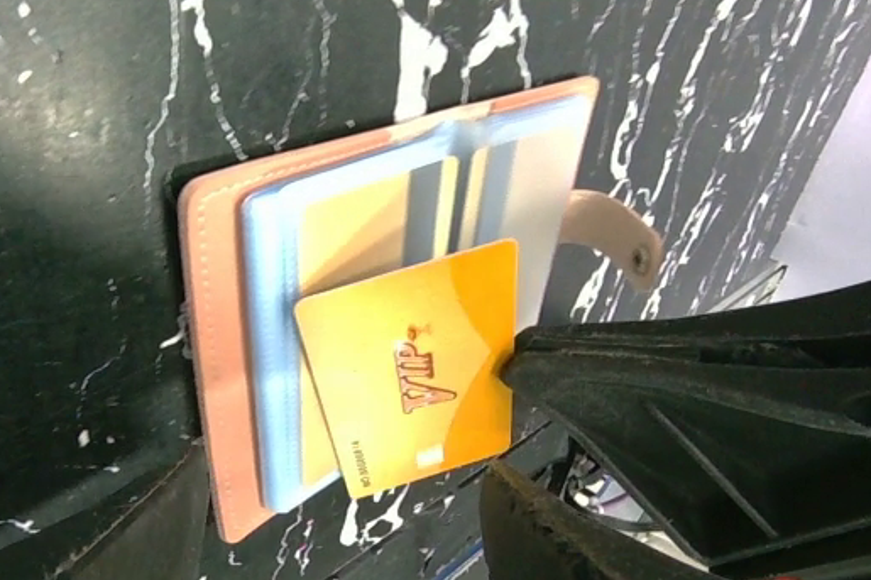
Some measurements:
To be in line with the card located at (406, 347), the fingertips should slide 16mm right.
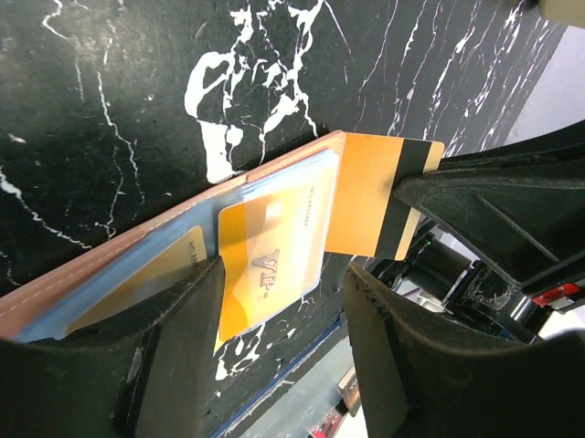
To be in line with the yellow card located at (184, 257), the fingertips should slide 35mm left.
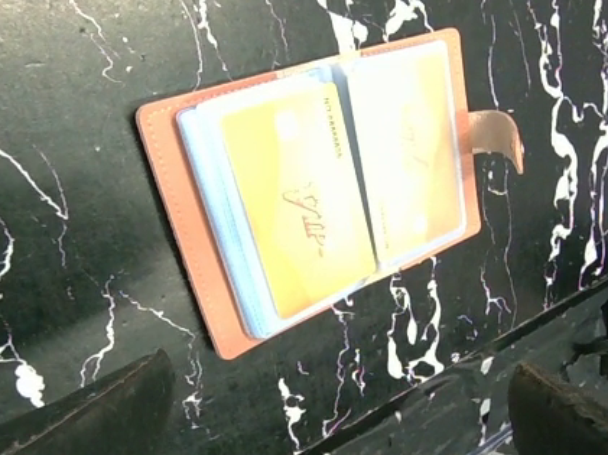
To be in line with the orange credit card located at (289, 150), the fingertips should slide 21mm left.
